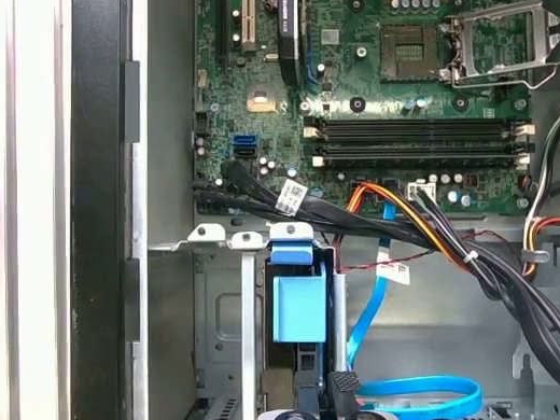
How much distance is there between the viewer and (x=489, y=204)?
304 mm

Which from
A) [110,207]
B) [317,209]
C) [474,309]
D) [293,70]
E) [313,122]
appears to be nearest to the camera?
[110,207]

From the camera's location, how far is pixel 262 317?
0.17 m

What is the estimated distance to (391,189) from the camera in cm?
28.1

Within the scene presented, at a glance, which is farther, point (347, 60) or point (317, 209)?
point (347, 60)

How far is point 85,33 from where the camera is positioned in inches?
6.46

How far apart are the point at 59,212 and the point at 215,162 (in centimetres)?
13.7

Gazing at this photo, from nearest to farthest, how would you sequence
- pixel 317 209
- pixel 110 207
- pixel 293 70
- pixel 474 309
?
pixel 110 207 → pixel 317 209 → pixel 293 70 → pixel 474 309

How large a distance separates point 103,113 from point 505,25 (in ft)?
0.95

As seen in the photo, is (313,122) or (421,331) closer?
(313,122)

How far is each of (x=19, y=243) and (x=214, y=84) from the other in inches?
7.92

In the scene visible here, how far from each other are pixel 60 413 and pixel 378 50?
37.2 centimetres

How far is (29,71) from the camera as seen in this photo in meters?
0.35

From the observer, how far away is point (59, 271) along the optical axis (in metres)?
0.34

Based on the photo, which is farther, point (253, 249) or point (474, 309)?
point (474, 309)

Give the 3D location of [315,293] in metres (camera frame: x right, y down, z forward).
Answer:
(0.014, 0.033, 0.169)

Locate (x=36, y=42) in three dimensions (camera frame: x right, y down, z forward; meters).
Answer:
(-0.197, -0.135, 0.354)

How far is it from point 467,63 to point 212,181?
20.3 cm

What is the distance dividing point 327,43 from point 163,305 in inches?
8.57

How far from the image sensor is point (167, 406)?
24.2 cm

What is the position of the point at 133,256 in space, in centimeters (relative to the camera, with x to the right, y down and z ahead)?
(-5.6, 1.8, 16.4)

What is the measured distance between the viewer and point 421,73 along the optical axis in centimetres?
31.1

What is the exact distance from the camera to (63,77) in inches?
13.83
